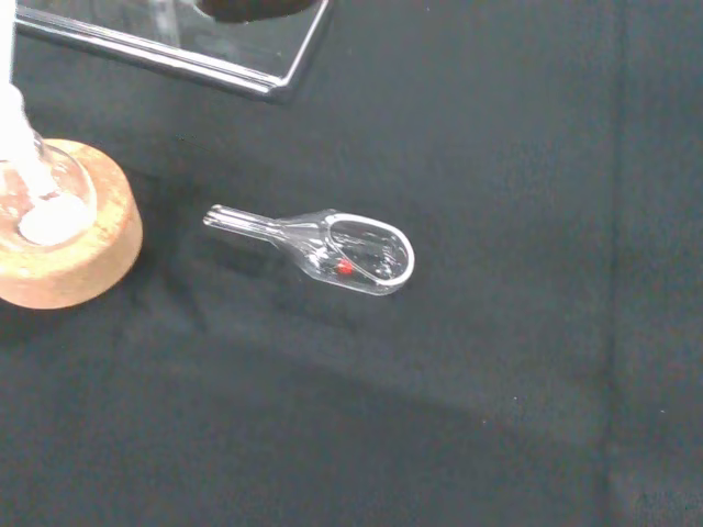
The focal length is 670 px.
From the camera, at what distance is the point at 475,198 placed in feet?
1.24

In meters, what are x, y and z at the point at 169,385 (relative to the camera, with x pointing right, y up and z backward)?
(-0.083, -0.054, -0.301)

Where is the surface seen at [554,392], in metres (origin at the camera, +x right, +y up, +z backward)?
(0.094, -0.061, -0.319)

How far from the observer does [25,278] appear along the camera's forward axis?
0.960 feet

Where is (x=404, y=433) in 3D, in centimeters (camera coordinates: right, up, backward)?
(2.2, -7.6, -30.1)

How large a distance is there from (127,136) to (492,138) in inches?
8.25

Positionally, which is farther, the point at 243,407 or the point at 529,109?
the point at 529,109

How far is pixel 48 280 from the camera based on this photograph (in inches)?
11.66

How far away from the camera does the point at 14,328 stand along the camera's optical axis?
1.008ft

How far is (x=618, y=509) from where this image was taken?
29.4 centimetres

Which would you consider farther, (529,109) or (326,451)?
(529,109)

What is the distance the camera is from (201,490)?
27.9 centimetres

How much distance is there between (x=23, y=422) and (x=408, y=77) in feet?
0.94

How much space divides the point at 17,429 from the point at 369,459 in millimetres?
149

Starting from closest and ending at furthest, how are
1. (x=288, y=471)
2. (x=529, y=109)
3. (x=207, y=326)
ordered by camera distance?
(x=288, y=471) → (x=207, y=326) → (x=529, y=109)

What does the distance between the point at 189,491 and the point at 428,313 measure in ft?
0.45

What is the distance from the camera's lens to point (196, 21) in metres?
0.43

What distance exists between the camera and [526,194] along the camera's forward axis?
0.38m

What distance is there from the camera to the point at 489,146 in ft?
1.31

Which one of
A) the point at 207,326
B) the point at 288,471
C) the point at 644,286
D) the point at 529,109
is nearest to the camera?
the point at 288,471

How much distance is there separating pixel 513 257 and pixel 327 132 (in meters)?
0.13

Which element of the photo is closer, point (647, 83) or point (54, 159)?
point (54, 159)

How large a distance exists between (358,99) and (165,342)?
189mm
